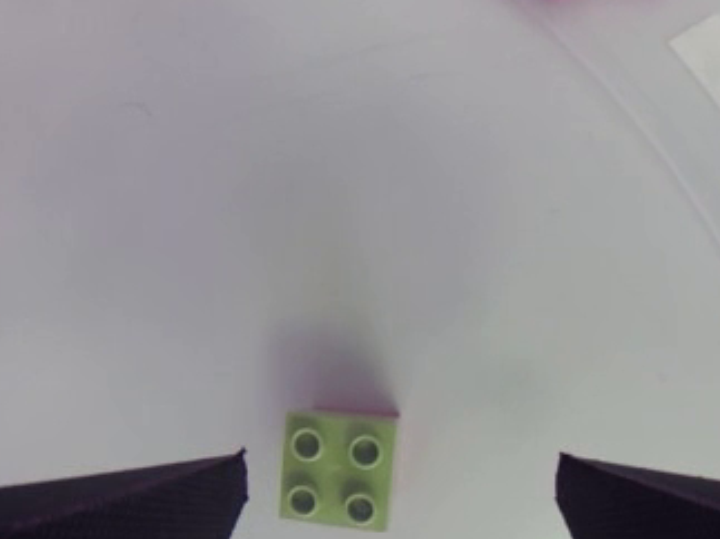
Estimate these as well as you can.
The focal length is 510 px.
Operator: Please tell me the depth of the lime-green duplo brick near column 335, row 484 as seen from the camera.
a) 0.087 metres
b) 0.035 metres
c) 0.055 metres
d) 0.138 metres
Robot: d
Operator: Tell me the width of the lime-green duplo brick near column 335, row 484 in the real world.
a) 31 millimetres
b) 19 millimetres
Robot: a
